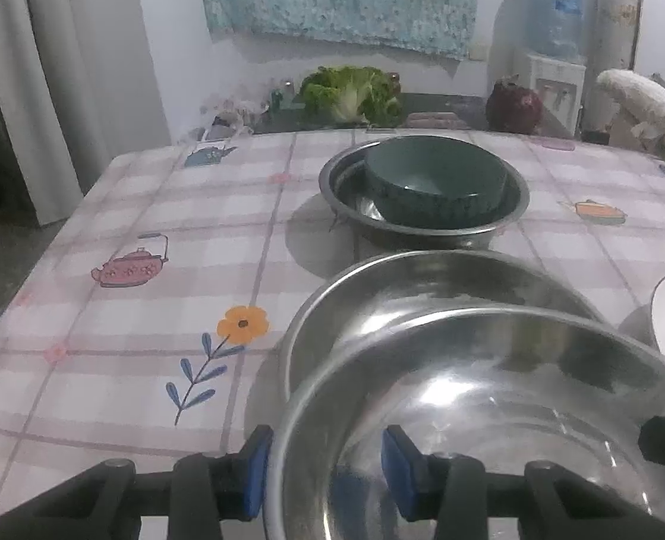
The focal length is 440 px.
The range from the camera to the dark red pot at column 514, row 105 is 0.629 m.
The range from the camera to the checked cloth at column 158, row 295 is 0.323 m.
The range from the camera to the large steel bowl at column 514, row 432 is 0.171 m.
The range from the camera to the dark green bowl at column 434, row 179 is 0.379 m.
